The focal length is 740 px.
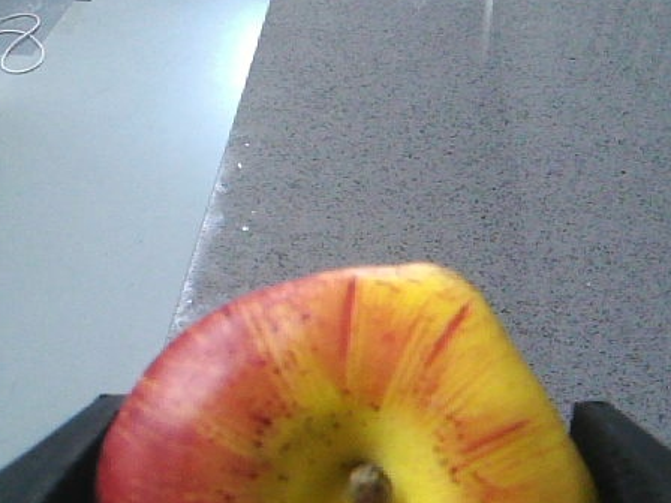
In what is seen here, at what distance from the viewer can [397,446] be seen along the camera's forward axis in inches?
3.83

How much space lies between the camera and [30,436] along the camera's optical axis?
4.857ft

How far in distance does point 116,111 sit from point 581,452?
7.553ft

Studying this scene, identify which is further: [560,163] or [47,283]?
[47,283]

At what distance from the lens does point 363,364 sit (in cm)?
9.7

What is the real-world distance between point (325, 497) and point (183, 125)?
7.159 feet

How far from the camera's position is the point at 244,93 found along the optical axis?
78.2cm

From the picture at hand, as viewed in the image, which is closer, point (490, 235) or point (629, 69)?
point (490, 235)

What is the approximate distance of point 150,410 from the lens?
0.096 m

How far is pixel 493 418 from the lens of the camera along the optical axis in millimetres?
95

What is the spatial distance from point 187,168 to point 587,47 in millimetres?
1413

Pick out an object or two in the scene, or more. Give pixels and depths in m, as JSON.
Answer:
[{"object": "floor", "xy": [44, 232], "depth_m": 1.899}, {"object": "apple", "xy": [352, 478], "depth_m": 0.098}]

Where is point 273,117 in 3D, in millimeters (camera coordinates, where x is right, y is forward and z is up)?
(-64, 763, 137)

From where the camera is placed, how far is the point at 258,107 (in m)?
0.777

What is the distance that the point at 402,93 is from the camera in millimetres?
779

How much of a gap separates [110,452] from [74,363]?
1.621m

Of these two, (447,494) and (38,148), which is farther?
(38,148)

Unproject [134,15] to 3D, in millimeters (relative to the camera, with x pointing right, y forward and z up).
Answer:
(-707, 2654, 830)
